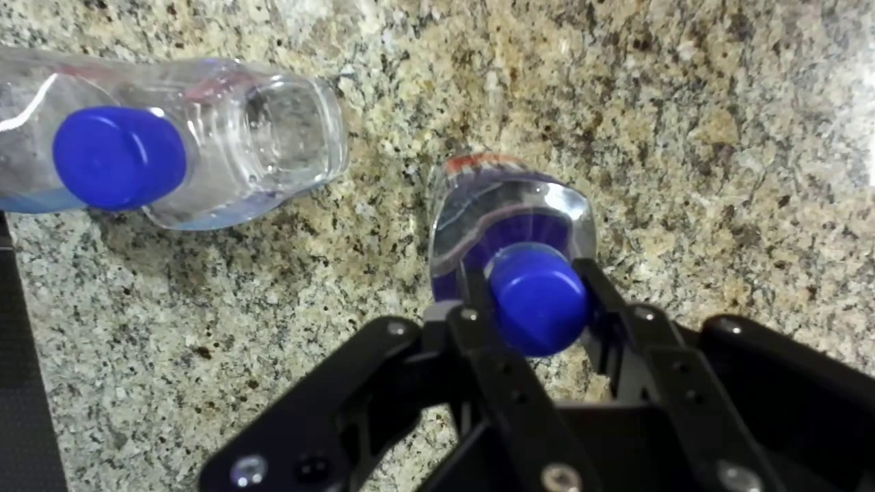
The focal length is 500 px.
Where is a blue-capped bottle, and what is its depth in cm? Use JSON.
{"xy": [511, 219], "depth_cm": 17.5}
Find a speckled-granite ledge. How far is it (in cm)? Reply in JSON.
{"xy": [688, 104], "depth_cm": 29.9}
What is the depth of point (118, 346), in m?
0.366
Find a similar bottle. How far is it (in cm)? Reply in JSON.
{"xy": [195, 139], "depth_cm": 16.9}
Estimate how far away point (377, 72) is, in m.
0.305
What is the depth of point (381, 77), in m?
0.306
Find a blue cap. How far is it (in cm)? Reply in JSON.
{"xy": [119, 149], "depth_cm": 14.2}
